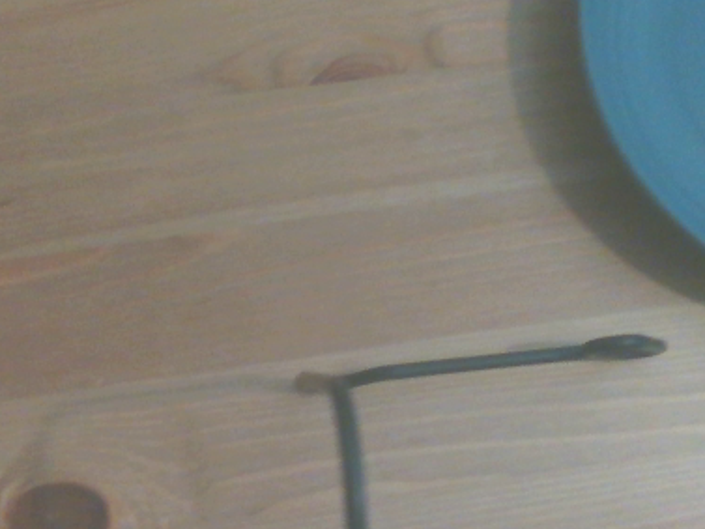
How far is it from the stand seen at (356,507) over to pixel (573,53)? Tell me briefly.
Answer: Somewhere around 174mm.
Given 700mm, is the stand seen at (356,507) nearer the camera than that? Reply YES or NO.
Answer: YES
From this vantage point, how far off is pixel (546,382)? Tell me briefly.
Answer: The camera is 376mm from pixel (546,382).
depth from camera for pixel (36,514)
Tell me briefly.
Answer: Close to 352mm.
